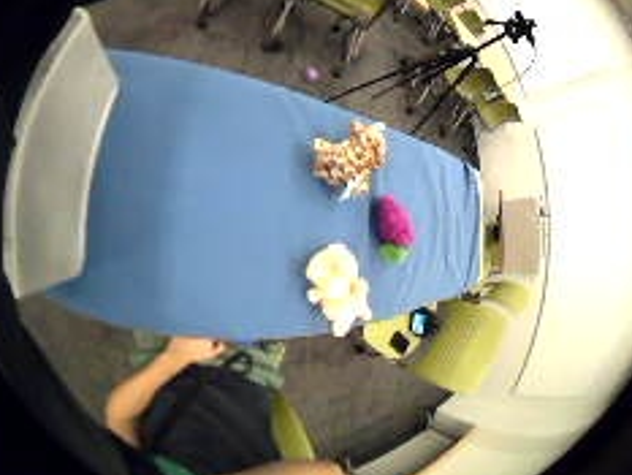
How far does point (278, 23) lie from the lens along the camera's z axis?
78.1cm

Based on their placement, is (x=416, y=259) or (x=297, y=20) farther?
(x=297, y=20)

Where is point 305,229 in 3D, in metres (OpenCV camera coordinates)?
(-0.019, -0.014, 0.362)

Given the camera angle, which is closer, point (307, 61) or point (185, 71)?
point (185, 71)

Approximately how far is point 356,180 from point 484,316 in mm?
1140

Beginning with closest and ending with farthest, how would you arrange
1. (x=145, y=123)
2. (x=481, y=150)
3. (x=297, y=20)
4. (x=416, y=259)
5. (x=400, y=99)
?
(x=145, y=123)
(x=416, y=259)
(x=297, y=20)
(x=400, y=99)
(x=481, y=150)

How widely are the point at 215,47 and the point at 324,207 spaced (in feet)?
4.236

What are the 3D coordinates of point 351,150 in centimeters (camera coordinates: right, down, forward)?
(5.9, -14.1, 31.2)

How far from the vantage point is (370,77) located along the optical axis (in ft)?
4.176

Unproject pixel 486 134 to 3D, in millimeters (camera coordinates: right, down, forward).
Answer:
(2238, -1220, 1909)

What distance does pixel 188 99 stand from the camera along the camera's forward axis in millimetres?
254

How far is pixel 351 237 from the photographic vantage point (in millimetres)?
409

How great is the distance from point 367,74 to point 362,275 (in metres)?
1.615

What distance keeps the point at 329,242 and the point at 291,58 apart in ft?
4.359

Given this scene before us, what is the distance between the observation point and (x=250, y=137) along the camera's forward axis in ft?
1.006

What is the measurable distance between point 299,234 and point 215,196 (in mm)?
154

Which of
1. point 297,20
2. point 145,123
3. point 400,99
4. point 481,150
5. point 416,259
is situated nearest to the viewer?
point 145,123

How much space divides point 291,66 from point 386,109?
2.652 feet

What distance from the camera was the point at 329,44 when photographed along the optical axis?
1105mm

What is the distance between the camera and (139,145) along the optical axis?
230mm

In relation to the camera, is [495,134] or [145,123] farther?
[495,134]

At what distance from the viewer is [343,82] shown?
1.174 meters

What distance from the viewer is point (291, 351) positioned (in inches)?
49.80
